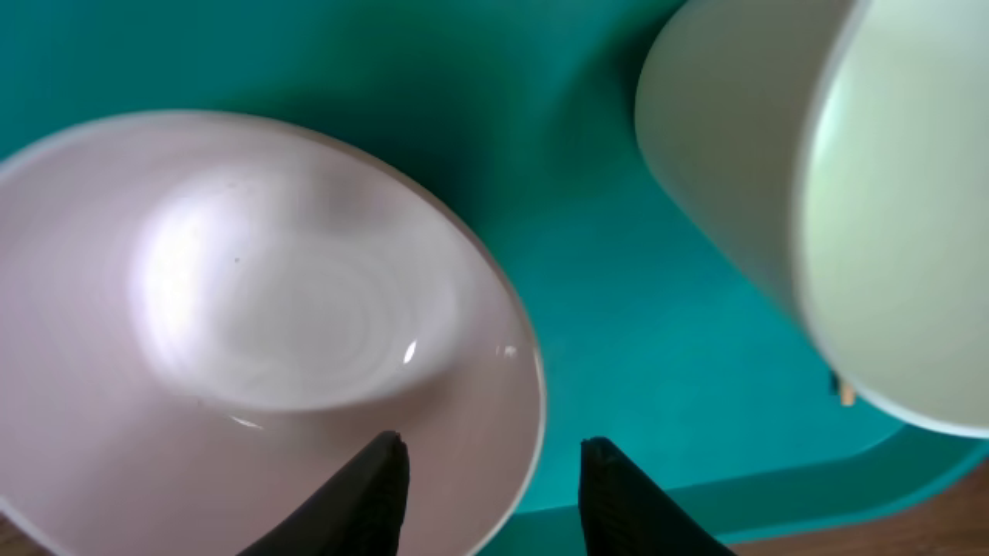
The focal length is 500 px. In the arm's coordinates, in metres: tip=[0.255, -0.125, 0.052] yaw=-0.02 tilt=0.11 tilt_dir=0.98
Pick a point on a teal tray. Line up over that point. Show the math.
Teal tray: at (475, 87)
Going straight down, the gripper lands at: (483, 349)
Error right in the picture: about -0.001 m
Error up in the picture: about 0.065 m
Picture right, in the arm's axes = (cos(yaw), sin(yaw)) = (cos(-0.02), sin(-0.02)) = (1.000, -0.020)
Picture up, in the arm's axes = (-sin(yaw), cos(yaw)) = (0.020, 1.000)
Move = error right * picture right + error up * picture up = -0.001 * (1.000, -0.020) + 0.065 * (0.020, 1.000) = (0.000, 0.065) m
Goal = tip + move = (0.255, -0.125) + (0.000, 0.065) = (0.255, -0.060) m
Distance to move = sqrt(0.000^2 + 0.065^2) = 0.065 m
Lined up to begin with (within 0.02 m)? 0.065 >= 0.02, so no
